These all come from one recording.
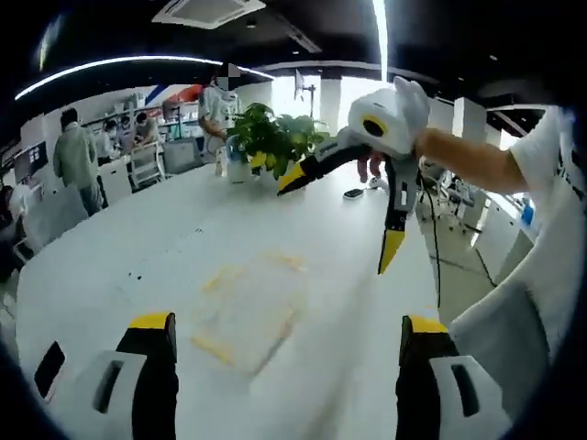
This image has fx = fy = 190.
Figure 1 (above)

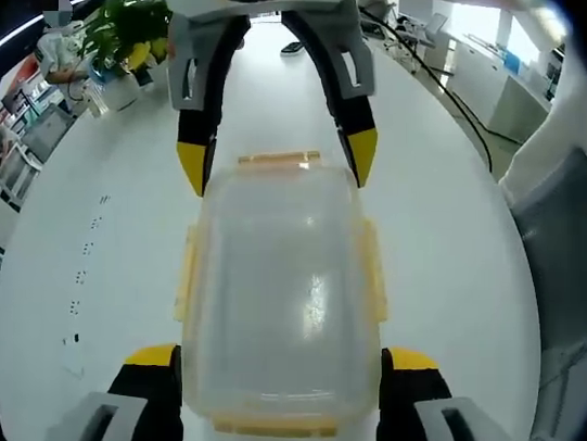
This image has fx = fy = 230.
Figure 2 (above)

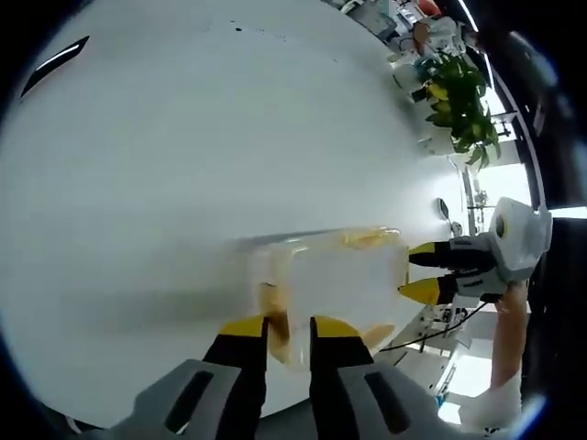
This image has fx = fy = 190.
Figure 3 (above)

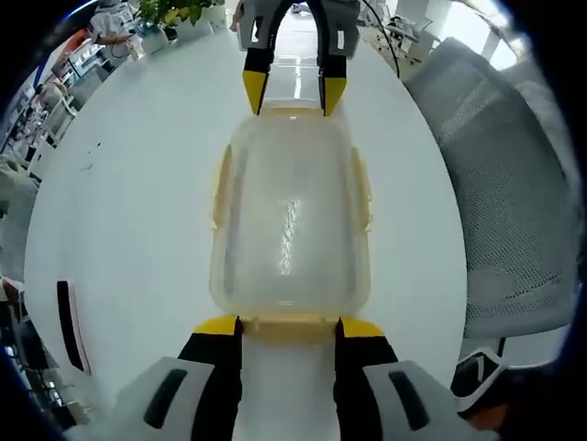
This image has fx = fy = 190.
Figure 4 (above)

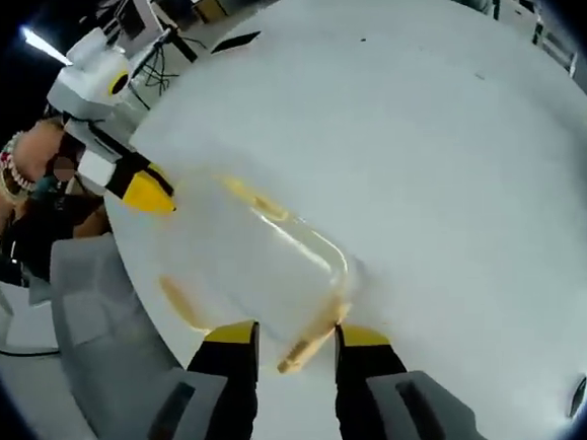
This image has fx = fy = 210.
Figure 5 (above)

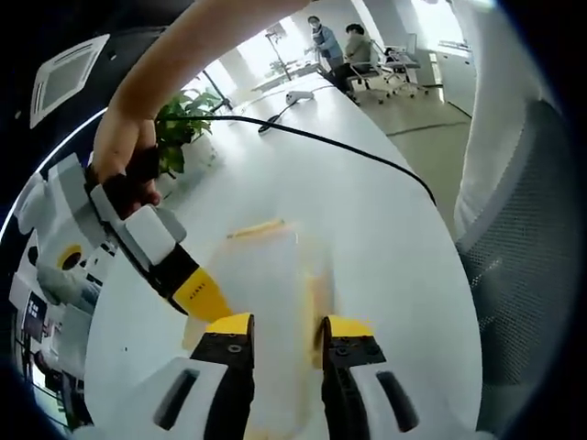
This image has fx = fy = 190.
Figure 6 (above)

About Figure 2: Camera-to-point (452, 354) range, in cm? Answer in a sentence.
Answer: The camera is separated from point (452, 354) by 14.5 centimetres.
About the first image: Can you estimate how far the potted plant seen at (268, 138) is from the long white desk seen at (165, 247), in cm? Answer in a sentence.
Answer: Measured in 3D, the distance from the long white desk seen at (165, 247) to the potted plant seen at (268, 138) is 46.1 centimetres.
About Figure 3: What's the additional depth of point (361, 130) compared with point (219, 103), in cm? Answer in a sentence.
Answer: Point (361, 130) is farther from the camera than point (219, 103) by 12.2 centimetres.
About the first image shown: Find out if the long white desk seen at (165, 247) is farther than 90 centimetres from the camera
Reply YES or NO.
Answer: NO
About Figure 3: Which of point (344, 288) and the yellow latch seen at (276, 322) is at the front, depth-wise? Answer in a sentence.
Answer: Of point (344, 288) and the yellow latch seen at (276, 322), the lower depth value goes to the yellow latch seen at (276, 322).
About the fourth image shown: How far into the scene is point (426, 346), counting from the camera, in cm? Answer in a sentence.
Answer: The z-distance from the camera to point (426, 346) is 13.2 centimetres.
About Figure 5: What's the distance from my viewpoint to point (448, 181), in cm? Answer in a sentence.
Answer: The distance from the camera to point (448, 181) is 17.2 centimetres.
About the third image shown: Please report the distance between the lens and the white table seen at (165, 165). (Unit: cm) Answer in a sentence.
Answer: Relative to the camera, the white table seen at (165, 165) sits at a depth of 14.2 centimetres.
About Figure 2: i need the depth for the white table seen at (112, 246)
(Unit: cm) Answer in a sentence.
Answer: The distance between the lens and the white table seen at (112, 246) is 22.6 centimetres.
